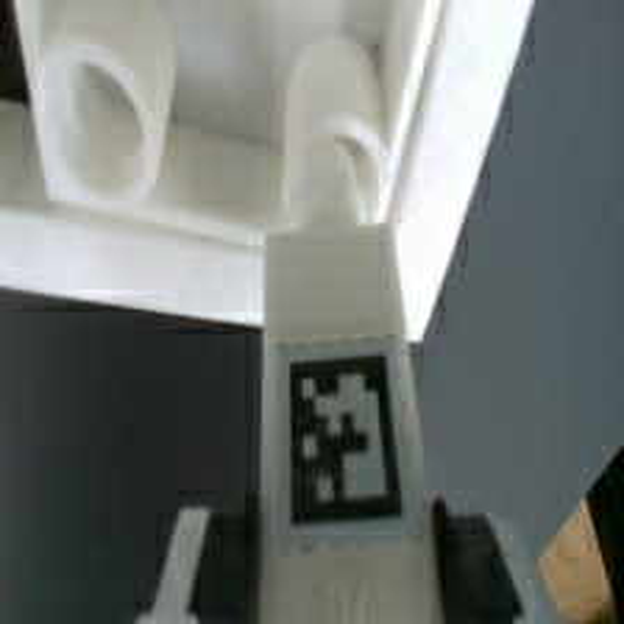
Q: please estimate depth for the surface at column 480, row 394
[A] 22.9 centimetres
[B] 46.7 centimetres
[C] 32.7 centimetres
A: A
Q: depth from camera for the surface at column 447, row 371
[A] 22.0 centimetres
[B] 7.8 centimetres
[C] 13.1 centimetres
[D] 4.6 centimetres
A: A
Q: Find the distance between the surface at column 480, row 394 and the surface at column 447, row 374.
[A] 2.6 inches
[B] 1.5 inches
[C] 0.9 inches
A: C
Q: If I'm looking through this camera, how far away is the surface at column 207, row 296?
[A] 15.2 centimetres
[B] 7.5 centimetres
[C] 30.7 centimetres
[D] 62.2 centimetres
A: A
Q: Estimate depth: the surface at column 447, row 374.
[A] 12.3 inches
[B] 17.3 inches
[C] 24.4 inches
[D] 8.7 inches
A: D
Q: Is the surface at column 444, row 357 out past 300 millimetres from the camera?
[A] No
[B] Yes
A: A
